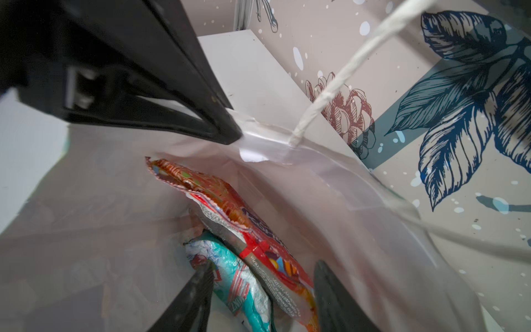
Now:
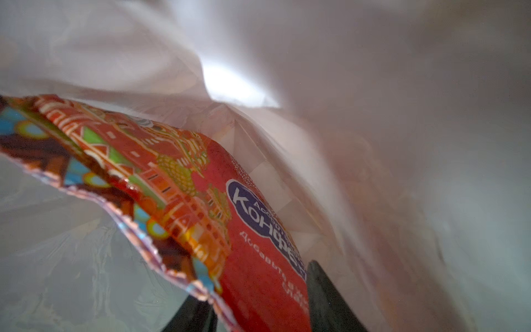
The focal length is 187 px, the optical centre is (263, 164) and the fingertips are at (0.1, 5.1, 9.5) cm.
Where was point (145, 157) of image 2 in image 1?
[207, 183]
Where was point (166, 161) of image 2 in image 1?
[215, 185]
